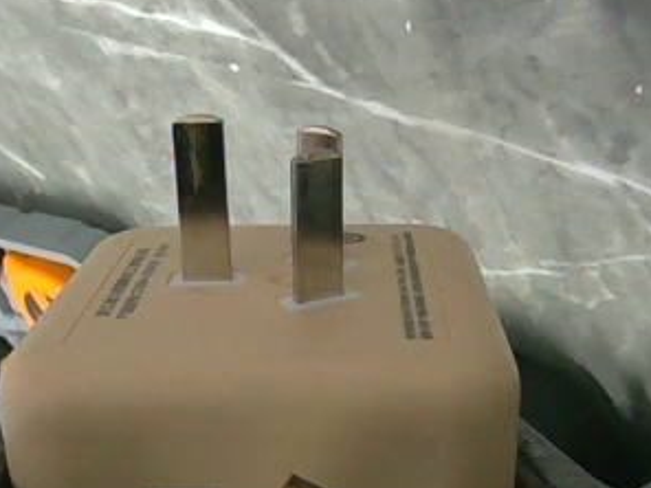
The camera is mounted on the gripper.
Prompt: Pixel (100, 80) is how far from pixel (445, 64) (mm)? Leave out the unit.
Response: 121

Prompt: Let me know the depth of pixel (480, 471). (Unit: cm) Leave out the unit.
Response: 10.1

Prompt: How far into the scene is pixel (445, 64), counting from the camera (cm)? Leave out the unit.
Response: 20.5

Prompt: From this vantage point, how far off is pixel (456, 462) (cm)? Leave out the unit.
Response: 10.0

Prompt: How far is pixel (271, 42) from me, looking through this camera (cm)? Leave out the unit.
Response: 23.1

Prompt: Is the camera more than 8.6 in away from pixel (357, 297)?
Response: Nope.

